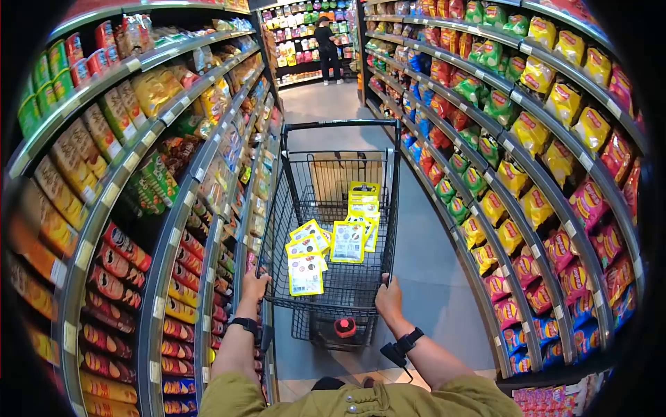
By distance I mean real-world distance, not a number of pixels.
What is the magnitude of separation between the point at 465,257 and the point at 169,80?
2002 millimetres

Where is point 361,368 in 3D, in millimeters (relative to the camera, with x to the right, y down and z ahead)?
(206, 997, 1034)

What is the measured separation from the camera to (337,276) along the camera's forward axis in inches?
46.25

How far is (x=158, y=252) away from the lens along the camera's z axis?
0.522 metres

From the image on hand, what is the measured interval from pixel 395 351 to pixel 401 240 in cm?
141.9

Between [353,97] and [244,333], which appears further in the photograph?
[353,97]

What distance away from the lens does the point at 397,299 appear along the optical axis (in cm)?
44.3

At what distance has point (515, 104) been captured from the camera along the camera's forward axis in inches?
27.46

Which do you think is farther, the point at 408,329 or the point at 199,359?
the point at 199,359

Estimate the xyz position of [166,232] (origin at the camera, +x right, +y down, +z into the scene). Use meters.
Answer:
(-0.562, 0.088, 0.583)

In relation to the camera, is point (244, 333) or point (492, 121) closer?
point (244, 333)

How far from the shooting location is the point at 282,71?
4.760m

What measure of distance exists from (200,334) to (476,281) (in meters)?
1.566

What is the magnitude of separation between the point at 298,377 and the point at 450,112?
86.83 inches

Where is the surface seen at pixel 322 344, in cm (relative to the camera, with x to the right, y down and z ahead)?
(-3.6, 82.2, 108.5)

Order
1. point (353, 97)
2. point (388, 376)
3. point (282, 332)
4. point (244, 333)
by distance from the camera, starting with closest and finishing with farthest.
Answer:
point (244, 333) → point (388, 376) → point (282, 332) → point (353, 97)

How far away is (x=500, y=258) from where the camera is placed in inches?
36.29

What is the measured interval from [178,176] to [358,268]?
3.567ft

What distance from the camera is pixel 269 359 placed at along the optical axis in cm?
101.0

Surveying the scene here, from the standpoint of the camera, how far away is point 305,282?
0.703 m

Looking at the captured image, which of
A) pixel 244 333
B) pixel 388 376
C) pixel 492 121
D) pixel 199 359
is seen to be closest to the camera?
pixel 244 333

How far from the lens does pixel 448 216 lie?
147.2cm

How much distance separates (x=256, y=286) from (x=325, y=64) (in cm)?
517.3
